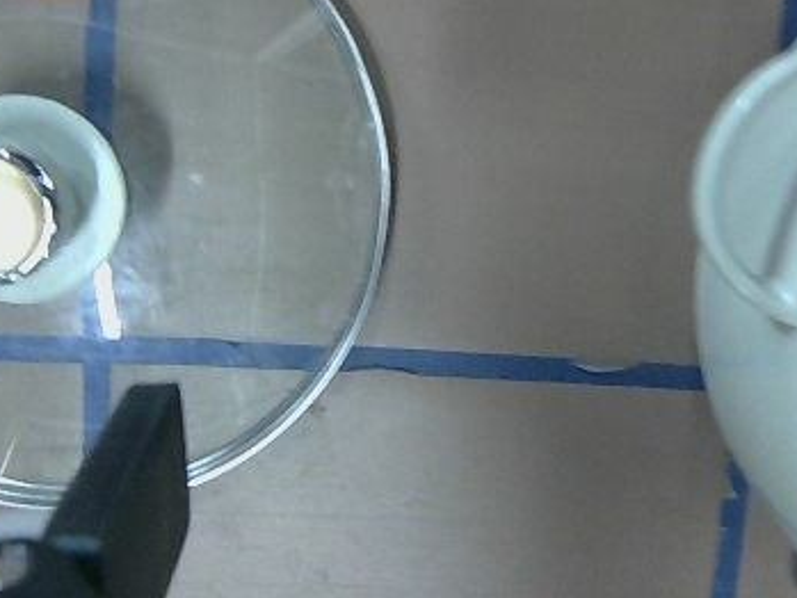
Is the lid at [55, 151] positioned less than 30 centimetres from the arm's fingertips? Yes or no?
yes
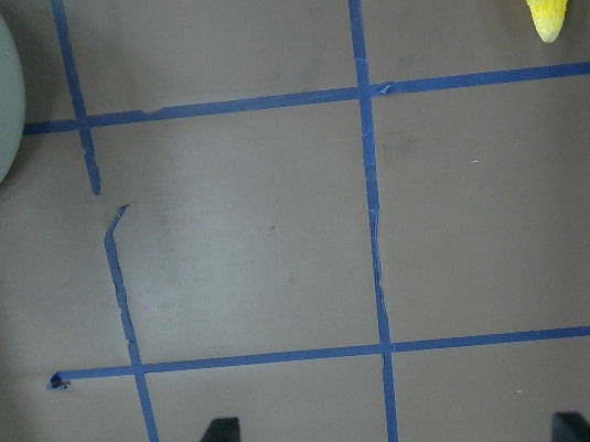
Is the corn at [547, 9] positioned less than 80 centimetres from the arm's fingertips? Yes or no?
yes
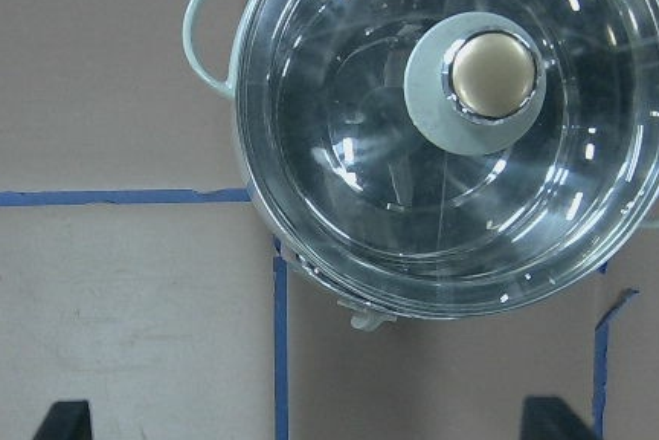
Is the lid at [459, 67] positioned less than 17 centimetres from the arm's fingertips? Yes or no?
no
